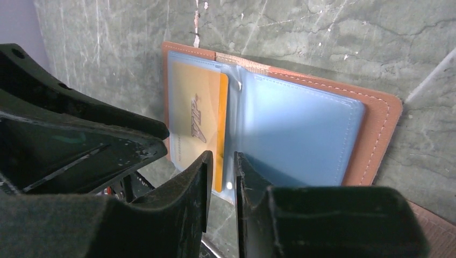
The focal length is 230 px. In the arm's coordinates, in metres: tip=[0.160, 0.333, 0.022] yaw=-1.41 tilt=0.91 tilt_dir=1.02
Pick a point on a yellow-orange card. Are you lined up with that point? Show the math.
Yellow-orange card: pixel (198, 94)
Where the gripper would land if lowered vertically: (226, 155)
Error right in the image ≈ -0.026 m
Error up in the image ≈ 0.037 m
Image right, in the arm's axes = (cos(yaw), sin(yaw)) = (cos(-1.41), sin(-1.41)) = (0.160, -0.987)
Image up, in the arm's axes = (-sin(yaw), cos(yaw)) = (0.987, 0.160)
Move = error right × image right + error up × image up = -0.026 × (0.160, -0.987) + 0.037 × (0.987, 0.160) = (0.032, 0.032) m
Goal = tip + move = (0.160, 0.333) + (0.032, 0.032) = (0.192, 0.365) m
Distance to move = √(0.032² + 0.032²) = 0.045 m
Lined up (within 0.02 m)? 0.045 ≥ 0.02, so no
